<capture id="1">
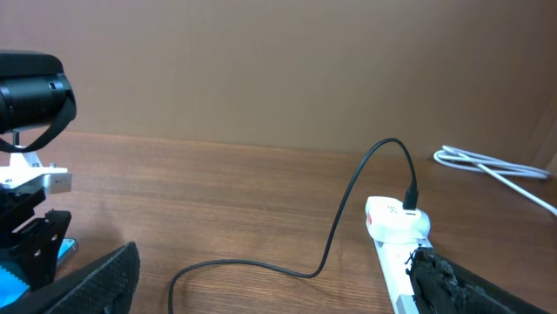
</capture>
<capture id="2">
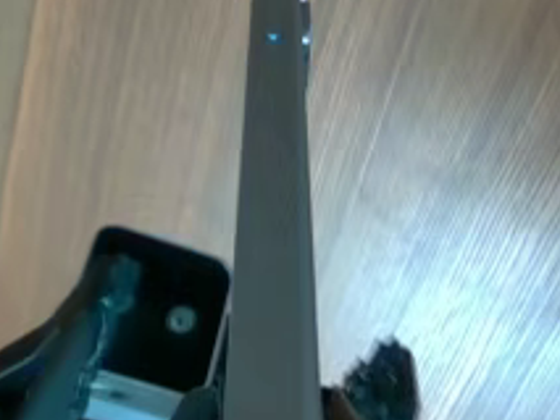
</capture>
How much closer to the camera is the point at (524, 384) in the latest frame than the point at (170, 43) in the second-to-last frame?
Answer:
13.8 cm
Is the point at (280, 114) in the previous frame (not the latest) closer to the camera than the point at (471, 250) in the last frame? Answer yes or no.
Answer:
No
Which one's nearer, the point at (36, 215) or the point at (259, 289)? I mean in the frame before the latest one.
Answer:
The point at (259, 289)
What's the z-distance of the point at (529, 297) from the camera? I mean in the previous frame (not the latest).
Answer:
About 30.9 cm
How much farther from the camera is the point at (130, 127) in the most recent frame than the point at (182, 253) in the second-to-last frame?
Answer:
21.7 cm
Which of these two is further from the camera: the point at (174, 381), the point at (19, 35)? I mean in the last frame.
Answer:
The point at (19, 35)
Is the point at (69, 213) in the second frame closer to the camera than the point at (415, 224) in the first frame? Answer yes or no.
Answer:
No
